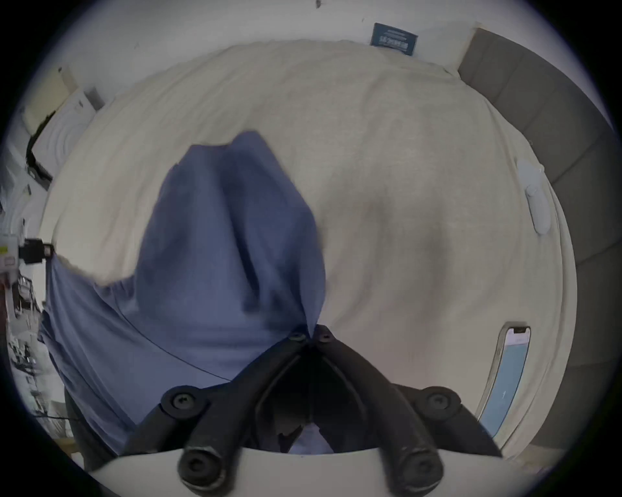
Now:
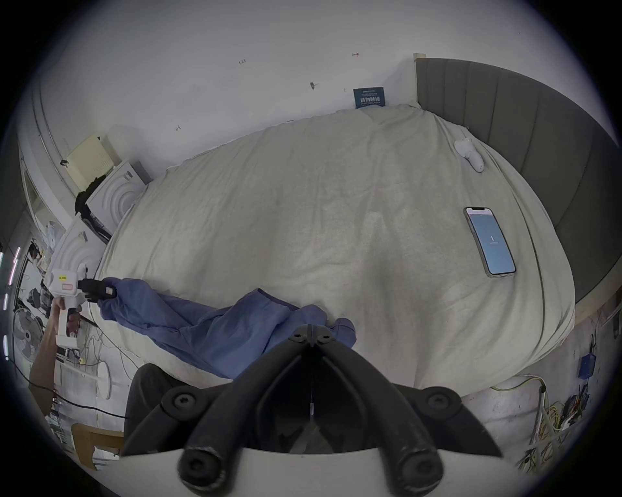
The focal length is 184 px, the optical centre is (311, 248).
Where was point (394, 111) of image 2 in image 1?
[424, 65]
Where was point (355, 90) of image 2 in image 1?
[377, 25]
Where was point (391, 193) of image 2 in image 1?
[384, 251]
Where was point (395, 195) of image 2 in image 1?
[391, 259]
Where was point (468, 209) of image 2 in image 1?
[508, 331]
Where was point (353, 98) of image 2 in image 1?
[371, 33]
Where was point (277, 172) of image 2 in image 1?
[177, 117]
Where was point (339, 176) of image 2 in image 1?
[270, 145]
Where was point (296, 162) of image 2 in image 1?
[215, 98]
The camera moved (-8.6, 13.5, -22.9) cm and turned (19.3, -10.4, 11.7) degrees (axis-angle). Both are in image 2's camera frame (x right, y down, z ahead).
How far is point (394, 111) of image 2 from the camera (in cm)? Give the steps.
Same point in image 1: (424, 65)
Lens distortion: too large to triangulate
Depth by eye ≈ 65.8 cm
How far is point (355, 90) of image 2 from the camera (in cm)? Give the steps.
Same point in image 1: (377, 25)
Lens distortion: too large to triangulate
Depth by eye ≈ 76.8 cm
